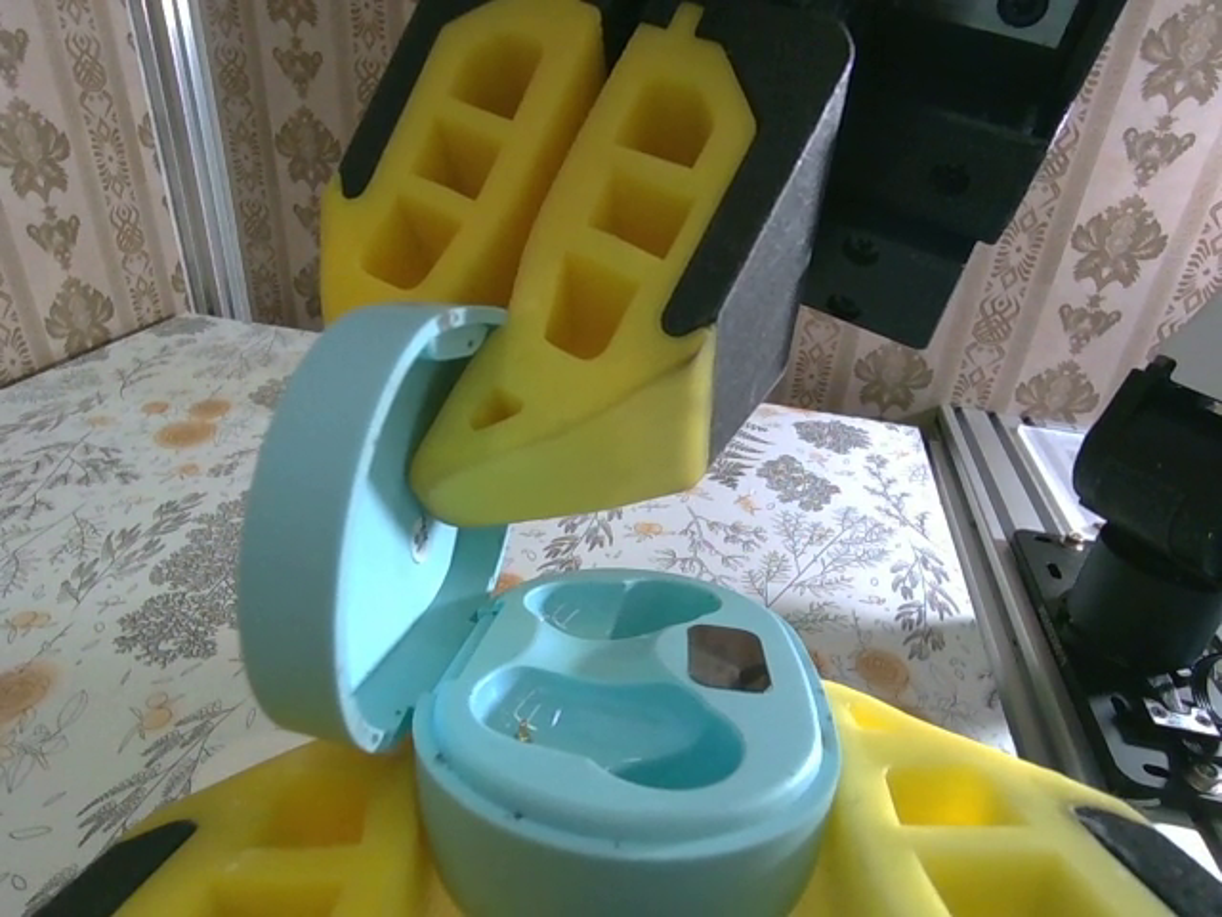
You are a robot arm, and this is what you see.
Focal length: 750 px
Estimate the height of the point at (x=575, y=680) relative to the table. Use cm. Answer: 21.1
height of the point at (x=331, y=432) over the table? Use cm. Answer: 23.8
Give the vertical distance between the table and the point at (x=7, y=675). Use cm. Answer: 0.0
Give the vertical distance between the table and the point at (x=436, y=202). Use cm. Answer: 24.7
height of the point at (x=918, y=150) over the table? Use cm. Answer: 25.5
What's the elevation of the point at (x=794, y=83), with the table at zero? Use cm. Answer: 26.3
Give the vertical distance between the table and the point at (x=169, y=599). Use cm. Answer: 0.0
